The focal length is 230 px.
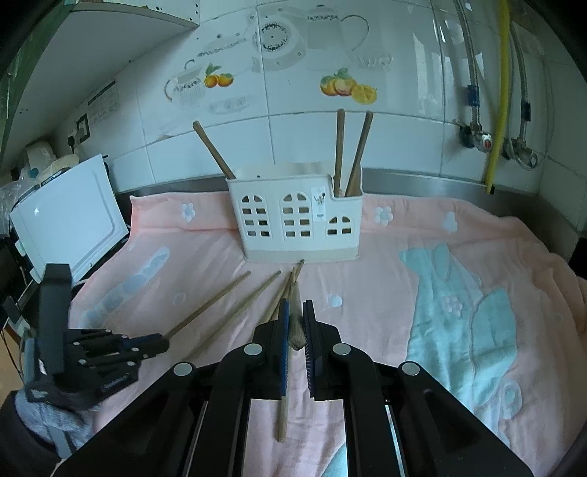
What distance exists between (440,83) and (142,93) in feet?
2.081

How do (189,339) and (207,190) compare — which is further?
(207,190)

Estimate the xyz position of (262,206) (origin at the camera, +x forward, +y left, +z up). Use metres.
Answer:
(0.313, 0.042, 0.061)

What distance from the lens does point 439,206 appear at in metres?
0.361

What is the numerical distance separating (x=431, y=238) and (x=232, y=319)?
0.379 meters

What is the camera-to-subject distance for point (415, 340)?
21.9cm

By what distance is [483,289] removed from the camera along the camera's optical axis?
25.8cm

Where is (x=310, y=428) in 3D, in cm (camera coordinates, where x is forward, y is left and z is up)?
(15.8, -1.6, -16.3)

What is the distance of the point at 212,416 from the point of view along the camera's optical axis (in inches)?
1.74

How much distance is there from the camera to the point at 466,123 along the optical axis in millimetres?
280

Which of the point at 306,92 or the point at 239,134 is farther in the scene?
the point at 239,134

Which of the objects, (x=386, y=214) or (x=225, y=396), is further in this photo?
(x=386, y=214)

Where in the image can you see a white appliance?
(69, 220)

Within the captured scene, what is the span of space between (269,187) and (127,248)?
42.3 cm

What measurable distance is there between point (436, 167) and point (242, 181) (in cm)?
35.9

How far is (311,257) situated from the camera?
354 mm

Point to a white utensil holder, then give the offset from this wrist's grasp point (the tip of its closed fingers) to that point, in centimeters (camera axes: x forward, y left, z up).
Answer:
(297, 214), offset (18.6, -0.5, 8.5)

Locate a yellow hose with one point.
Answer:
(503,95)

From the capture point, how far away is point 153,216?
482 millimetres

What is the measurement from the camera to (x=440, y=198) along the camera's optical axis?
35.6cm
